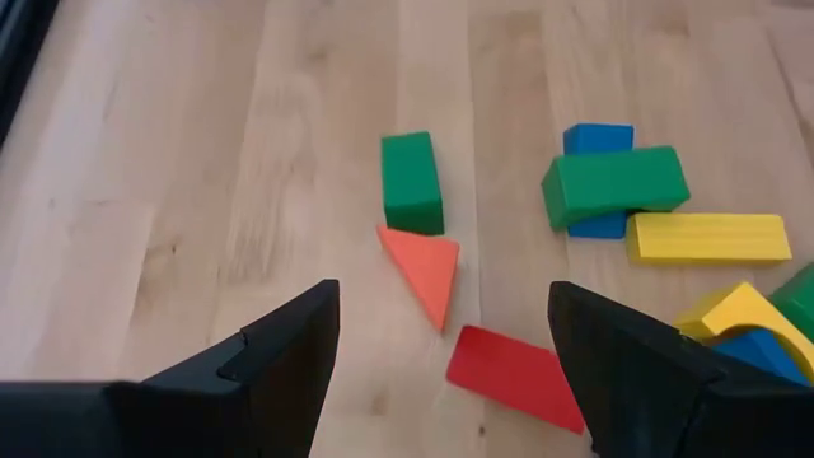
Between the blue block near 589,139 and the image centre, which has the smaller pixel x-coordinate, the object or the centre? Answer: the centre
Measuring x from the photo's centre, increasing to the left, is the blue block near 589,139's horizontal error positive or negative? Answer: negative
